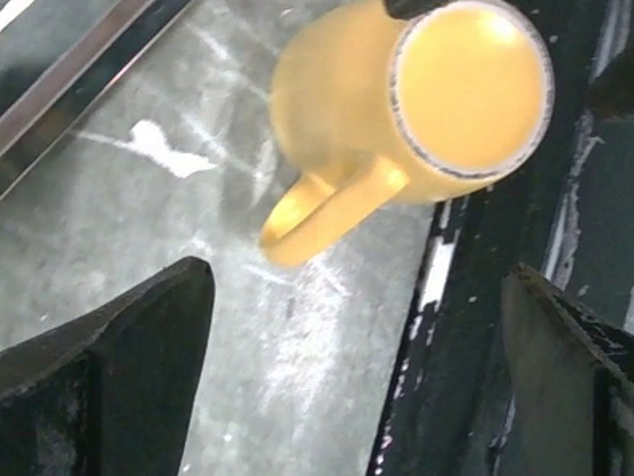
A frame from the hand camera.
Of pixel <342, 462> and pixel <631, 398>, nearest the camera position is pixel <631, 398>.
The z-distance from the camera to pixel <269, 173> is 0.29 meters.
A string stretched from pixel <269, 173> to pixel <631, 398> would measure 0.23 meters.
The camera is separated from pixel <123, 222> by 0.28 meters.
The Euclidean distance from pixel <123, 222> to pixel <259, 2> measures 0.10 meters.
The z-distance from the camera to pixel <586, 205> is 0.33 meters.
